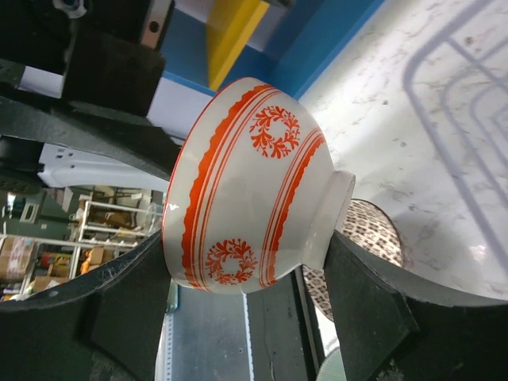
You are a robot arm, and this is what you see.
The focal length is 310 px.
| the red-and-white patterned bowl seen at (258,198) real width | 6.7 centimeters. |
